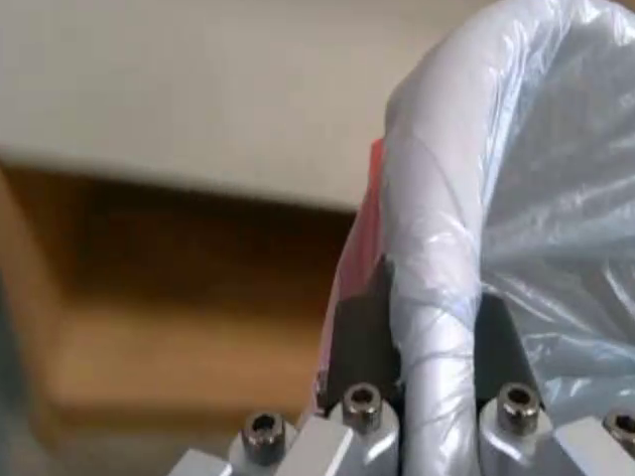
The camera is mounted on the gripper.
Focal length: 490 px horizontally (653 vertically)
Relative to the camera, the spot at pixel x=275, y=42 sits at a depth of 0.270 m.
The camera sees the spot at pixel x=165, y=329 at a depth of 0.477 m.
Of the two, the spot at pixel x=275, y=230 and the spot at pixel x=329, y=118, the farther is the spot at pixel x=275, y=230.
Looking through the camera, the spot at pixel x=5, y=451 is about 0.447 m away.
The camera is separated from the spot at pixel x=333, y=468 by 0.080 m.
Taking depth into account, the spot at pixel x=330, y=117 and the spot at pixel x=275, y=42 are 0.051 m apart.
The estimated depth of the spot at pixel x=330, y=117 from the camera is 0.304 m.
